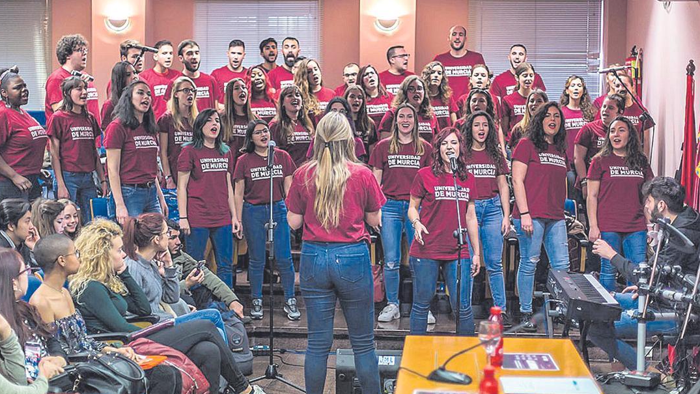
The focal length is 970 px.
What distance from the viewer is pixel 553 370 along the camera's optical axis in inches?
149

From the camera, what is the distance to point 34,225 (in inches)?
230

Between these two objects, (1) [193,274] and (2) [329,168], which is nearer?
(2) [329,168]

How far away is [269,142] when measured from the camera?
6.07 metres

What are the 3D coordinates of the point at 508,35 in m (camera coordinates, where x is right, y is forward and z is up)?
(1.92, 11.70, 1.95)

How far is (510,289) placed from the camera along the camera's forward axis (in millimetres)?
7517

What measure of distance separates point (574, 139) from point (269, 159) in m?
3.32

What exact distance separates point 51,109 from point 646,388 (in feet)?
18.2

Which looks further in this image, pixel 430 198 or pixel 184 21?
pixel 184 21

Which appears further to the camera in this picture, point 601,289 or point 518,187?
point 518,187

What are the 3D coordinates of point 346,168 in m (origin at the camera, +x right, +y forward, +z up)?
(-0.02, 5.01, 0.14)

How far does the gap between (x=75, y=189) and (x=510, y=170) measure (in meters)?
3.23

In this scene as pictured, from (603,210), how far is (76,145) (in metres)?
3.84

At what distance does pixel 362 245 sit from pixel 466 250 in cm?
122

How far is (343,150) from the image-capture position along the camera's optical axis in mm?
5029

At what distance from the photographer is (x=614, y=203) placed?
266 inches

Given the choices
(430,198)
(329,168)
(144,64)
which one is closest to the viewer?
(329,168)

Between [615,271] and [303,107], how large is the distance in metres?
2.75

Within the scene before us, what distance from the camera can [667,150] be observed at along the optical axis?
28.1 feet

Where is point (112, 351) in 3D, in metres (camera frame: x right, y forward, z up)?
(-1.12, 4.58, -0.73)

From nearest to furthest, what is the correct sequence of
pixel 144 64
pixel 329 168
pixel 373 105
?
pixel 329 168 → pixel 373 105 → pixel 144 64

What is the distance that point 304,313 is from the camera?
7345mm

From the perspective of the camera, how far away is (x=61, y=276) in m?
4.71
